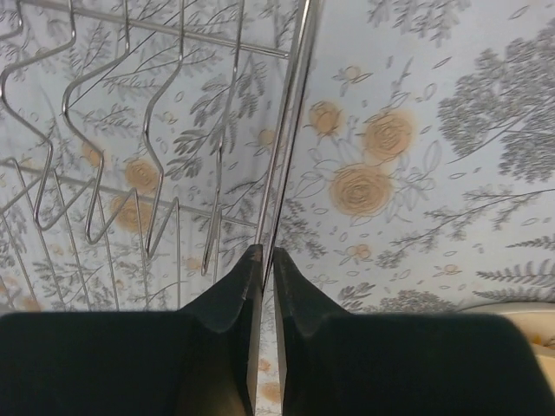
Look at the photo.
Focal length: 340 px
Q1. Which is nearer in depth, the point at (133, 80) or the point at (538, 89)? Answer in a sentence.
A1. Looking at the point at (133, 80) and the point at (538, 89), what sits nearer the lens is the point at (538, 89).

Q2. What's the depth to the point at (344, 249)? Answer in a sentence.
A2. The depth of the point at (344, 249) is 257 mm.

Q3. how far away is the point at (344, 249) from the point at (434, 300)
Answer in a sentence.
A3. Measured point to point, the point at (434, 300) and the point at (344, 249) are 86 mm apart.

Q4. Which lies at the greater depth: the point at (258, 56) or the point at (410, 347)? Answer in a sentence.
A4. Measured from the camera, the farther of the point at (258, 56) and the point at (410, 347) is the point at (258, 56).

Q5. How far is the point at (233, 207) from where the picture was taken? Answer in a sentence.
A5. The depth at the point at (233, 207) is 256 mm.

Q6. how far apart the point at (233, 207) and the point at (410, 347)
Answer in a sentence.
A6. The actual distance between the point at (233, 207) and the point at (410, 347) is close to 228 mm.

